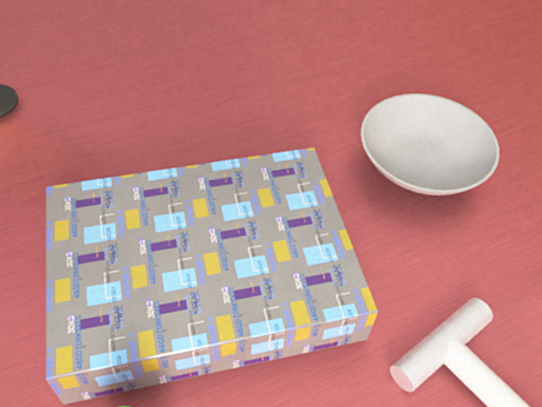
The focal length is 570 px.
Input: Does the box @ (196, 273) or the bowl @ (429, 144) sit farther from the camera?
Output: the bowl
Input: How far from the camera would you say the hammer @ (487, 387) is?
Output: 19.0 inches
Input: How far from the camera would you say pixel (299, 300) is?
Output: 19.4 inches
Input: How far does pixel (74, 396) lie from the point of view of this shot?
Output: 18.8 inches
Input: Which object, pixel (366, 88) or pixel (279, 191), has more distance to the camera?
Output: pixel (366, 88)
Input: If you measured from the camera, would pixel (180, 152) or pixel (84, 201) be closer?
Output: pixel (84, 201)
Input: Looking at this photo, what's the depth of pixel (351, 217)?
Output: 24.5 inches
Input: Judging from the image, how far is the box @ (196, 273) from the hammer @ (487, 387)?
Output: 10.6 inches
